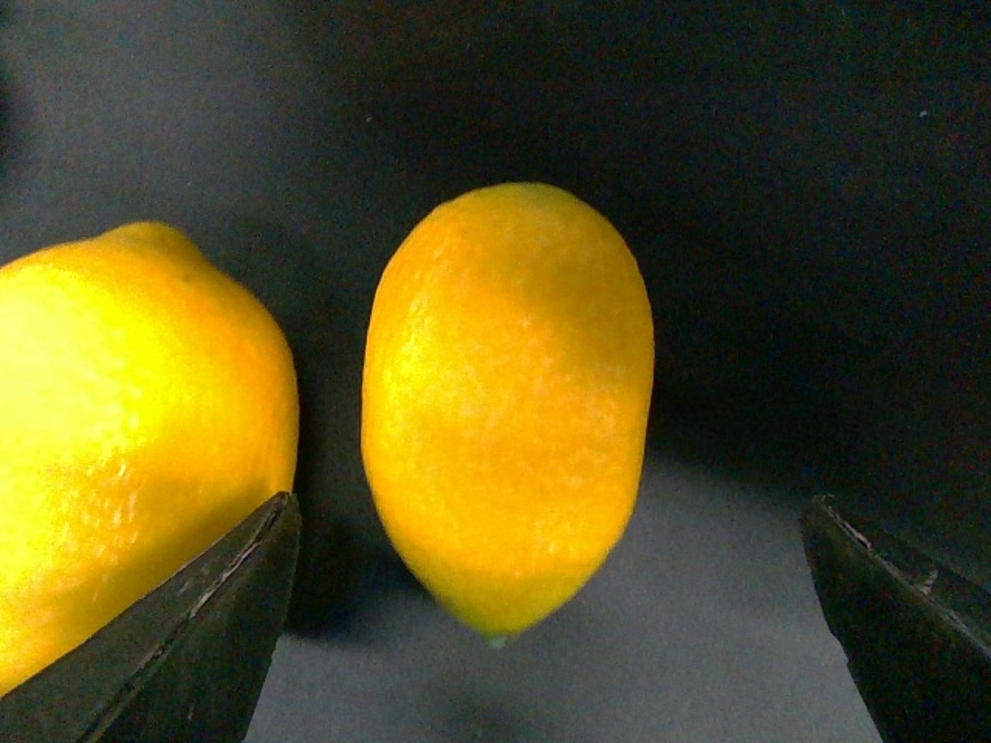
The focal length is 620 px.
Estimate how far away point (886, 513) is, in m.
0.134
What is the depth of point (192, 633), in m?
0.071
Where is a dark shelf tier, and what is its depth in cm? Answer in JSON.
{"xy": [774, 186], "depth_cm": 14.5}
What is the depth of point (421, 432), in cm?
9.7
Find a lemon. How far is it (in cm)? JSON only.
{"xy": [508, 403], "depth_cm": 9.4}
